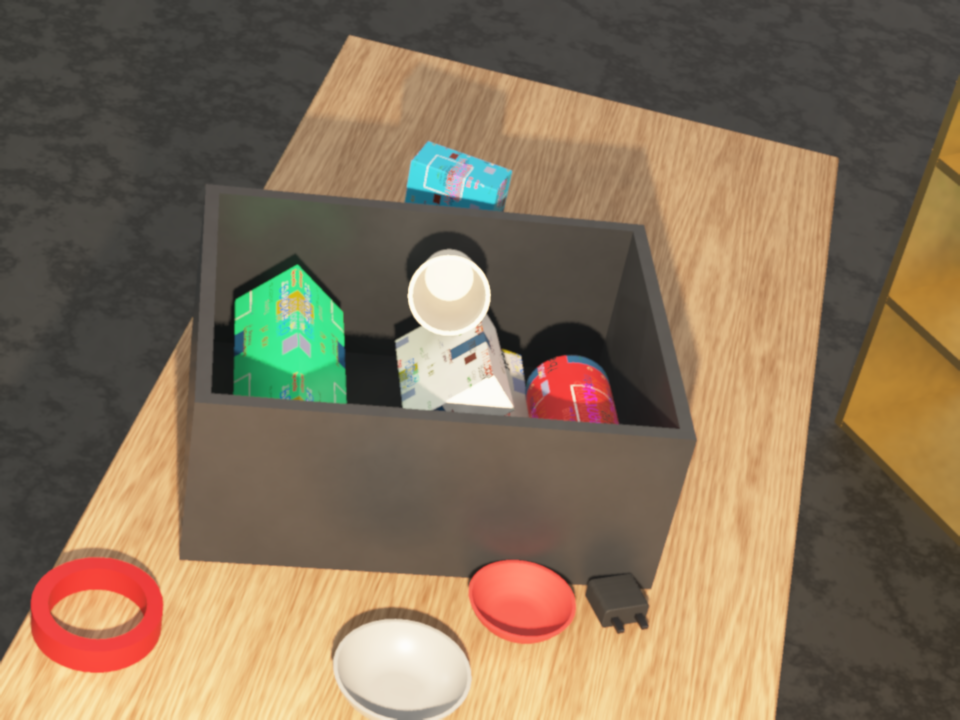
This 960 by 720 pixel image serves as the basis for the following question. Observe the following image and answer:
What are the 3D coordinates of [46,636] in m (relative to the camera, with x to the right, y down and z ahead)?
(-0.330, 0.211, 1.519)

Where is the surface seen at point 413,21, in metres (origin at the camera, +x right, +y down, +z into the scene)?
(-0.126, -0.640, 3.768)

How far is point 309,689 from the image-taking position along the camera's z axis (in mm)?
1550

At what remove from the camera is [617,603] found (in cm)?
165.0

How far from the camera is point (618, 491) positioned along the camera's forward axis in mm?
1626

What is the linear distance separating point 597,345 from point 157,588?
1.729ft

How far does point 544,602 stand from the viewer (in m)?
1.66

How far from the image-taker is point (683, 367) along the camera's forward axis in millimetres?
1954

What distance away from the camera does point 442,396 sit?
1.62 metres

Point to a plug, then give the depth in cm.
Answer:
[617,602], 165.1 cm

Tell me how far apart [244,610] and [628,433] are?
0.34m

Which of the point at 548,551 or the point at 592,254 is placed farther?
the point at 592,254

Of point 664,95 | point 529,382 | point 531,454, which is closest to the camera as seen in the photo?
point 531,454

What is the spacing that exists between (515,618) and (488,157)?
0.70 meters

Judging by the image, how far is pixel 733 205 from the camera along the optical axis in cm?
220.1

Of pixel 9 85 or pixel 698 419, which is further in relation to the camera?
pixel 9 85

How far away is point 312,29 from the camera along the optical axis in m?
3.68

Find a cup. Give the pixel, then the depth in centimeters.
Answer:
[449,293], 178.8 centimeters

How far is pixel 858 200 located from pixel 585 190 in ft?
4.81
